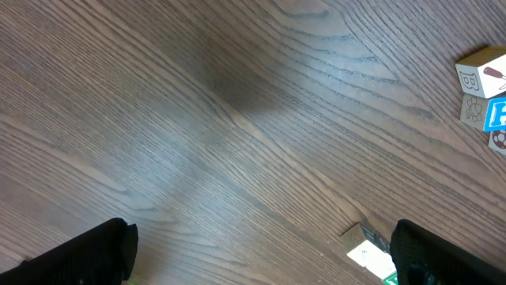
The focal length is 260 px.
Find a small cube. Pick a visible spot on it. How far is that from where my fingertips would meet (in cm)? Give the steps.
Where the fingertips would meet: pixel (251, 234), depth ≈ 9.5 cm
Small cube: pixel (482, 67), depth ≈ 20.6 cm
Ahead = object depth − fingertip depth = 20.6 − 9.5 = 11.1 cm
Right of the fingertips ≈ 18.6 cm
Down from the fingertips ≈ -9.5 cm
Total distance = √(ahead² + right² + down²) = √(11.1² + 18.6² + (-9.5)²) = 23.7 cm
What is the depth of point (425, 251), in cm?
7.5
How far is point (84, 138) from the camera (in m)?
0.281
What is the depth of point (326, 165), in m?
0.280
